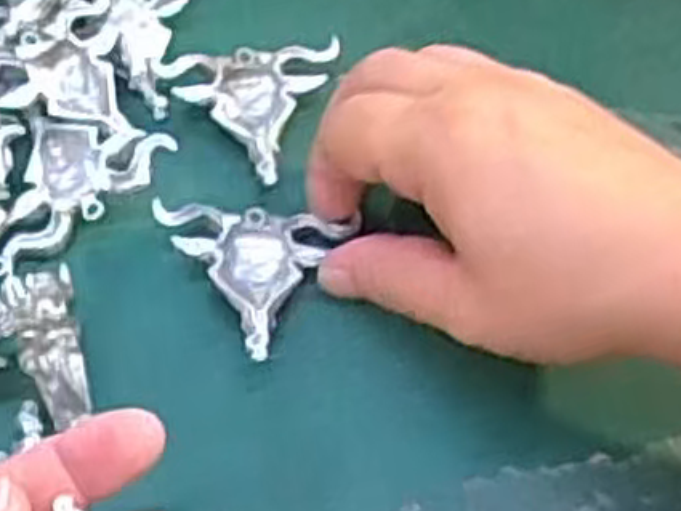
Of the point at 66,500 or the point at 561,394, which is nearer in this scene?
the point at 66,500

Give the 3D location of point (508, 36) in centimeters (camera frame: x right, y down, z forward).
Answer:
(5.8, -7.6, 41.0)

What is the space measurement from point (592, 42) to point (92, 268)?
19.1cm

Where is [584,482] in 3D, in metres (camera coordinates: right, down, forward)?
(0.065, 0.061, 0.324)

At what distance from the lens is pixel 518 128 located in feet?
0.947

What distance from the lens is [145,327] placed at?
1.111ft

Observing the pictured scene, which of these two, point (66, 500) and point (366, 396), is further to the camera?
point (366, 396)

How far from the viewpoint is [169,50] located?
0.387 metres

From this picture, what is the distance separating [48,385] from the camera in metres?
0.301

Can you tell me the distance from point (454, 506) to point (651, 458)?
56mm

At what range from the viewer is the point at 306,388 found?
0.331 m

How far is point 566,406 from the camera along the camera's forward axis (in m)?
0.338

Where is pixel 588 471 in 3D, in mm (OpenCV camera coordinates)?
(67, 58, 326)

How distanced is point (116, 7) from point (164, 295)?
0.105m

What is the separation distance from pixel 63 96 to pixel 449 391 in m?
0.152

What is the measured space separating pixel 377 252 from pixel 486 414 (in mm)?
55

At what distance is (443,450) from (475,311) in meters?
0.048

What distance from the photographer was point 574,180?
0.928ft

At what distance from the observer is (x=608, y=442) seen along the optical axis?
33.1 cm

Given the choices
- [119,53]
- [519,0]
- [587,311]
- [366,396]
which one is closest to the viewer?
[587,311]

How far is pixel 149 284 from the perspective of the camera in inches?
13.50

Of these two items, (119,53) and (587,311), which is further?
(119,53)

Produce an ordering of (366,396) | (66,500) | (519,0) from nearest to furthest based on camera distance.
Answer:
(66,500) < (366,396) < (519,0)
